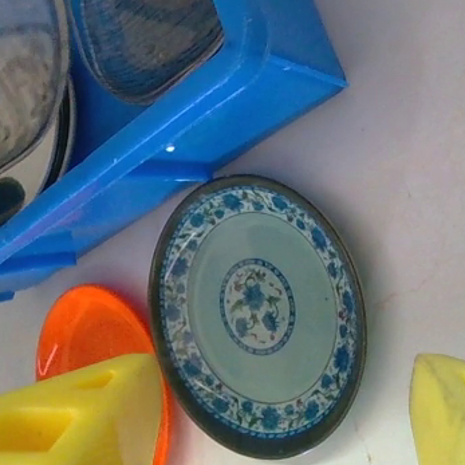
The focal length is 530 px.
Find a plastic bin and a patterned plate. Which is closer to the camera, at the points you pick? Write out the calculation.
Plastic bin: at (274, 69), depth ≈ 20.4 cm
Patterned plate: at (256, 294), depth ≈ 29.4 cm
Compare the depths: 20.4 < 29.4
Closer to the camera: plastic bin
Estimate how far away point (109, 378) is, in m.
0.08
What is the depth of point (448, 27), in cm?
23.4
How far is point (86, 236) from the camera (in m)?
0.35
